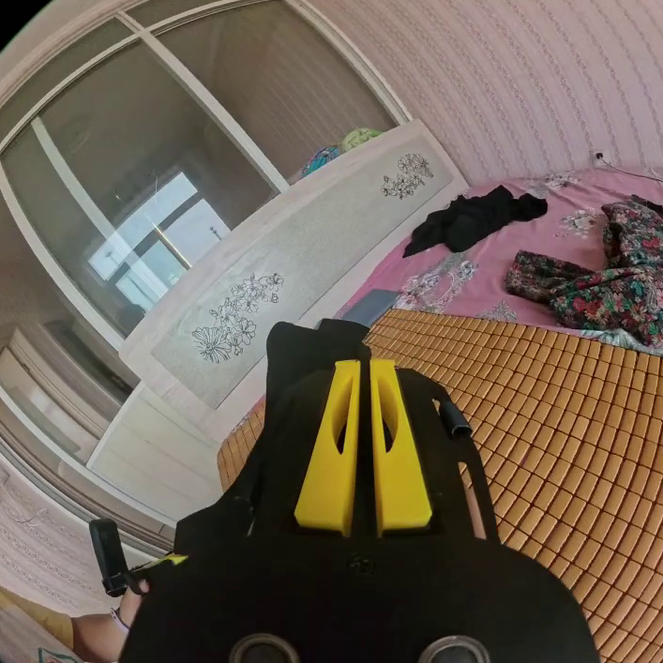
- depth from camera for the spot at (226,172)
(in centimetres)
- about 102.6 cm
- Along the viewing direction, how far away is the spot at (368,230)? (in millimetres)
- about 1091 mm
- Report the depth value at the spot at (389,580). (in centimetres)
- about 3.5 cm
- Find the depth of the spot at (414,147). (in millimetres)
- about 1137 mm
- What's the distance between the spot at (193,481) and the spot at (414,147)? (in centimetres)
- about 198.6 cm
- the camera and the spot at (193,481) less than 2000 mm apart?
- yes
